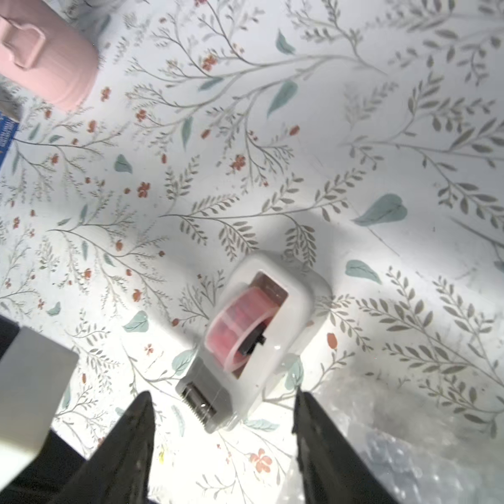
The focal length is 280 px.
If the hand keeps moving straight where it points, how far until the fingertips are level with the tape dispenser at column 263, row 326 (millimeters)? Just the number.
73
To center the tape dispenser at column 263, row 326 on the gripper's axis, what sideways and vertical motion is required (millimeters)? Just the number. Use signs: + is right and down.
[21, 30]
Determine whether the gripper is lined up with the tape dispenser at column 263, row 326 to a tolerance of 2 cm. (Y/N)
N
